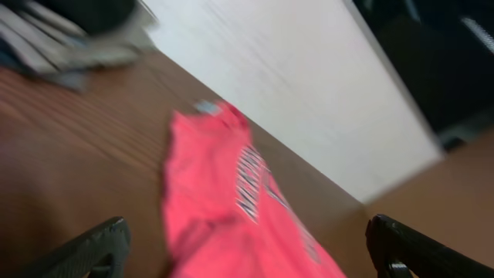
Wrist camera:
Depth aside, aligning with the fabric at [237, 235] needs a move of 1.5 centimetres to the left and 20.3 centimetres down.
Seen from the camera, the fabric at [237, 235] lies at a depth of 35.1 centimetres.
